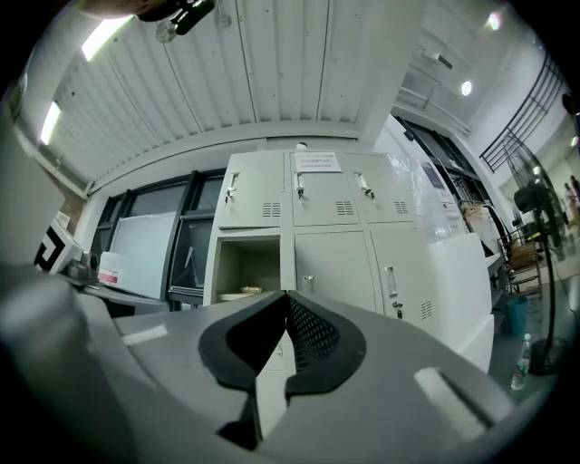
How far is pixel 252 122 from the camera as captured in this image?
1375mm

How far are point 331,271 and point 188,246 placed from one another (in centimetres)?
156.0

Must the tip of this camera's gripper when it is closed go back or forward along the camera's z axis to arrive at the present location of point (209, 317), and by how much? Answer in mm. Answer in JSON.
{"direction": "back", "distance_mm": 49}

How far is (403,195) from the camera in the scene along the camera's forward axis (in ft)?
1.795

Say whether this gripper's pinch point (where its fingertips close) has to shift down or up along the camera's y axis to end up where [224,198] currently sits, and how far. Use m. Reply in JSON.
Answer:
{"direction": "up", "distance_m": 0.177}

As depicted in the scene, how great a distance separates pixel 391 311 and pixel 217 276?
0.617 metres

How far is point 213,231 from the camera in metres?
0.489

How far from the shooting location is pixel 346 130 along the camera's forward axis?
1341 millimetres

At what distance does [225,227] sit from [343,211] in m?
0.452

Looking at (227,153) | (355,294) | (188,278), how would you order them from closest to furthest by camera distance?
(355,294) → (188,278) → (227,153)

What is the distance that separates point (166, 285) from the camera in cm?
98.6

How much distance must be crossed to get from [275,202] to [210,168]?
162.1 centimetres

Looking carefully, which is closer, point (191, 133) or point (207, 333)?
point (207, 333)

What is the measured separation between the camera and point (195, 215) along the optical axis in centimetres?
131.7

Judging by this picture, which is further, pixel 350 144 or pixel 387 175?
pixel 350 144

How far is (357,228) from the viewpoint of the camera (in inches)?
18.99

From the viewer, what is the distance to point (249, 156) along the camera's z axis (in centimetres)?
63.3

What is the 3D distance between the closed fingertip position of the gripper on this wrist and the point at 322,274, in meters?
0.349

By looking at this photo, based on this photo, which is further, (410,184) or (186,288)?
(186,288)

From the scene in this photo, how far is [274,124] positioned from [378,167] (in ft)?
4.395

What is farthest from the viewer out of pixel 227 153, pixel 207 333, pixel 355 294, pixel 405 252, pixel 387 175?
pixel 227 153

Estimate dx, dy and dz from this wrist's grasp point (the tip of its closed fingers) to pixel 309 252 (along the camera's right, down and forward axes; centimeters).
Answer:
(7.4, 2.6, 34.6)

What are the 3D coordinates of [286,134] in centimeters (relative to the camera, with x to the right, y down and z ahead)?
(-2.9, -105.8, 135.9)

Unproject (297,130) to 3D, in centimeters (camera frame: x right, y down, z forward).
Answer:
(9.3, -110.4, 135.0)

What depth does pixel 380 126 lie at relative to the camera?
114.9cm

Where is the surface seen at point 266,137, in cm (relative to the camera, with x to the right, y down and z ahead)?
(-25.6, -104.2, 137.8)

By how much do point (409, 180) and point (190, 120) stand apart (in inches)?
87.73
